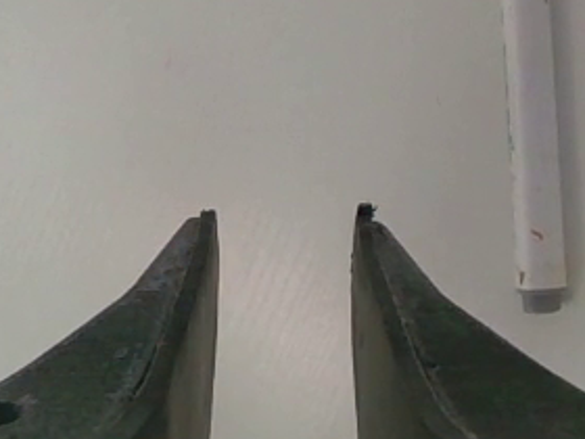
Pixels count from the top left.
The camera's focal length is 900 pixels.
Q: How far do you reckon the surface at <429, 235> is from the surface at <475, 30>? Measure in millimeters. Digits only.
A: 60
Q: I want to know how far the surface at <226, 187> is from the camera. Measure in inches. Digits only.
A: 12.0
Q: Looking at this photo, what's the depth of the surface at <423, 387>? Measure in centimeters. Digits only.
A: 8.3
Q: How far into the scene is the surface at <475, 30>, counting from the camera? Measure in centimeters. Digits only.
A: 25.1
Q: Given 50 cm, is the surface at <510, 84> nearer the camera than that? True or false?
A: true
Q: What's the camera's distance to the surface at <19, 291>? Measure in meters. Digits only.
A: 0.368
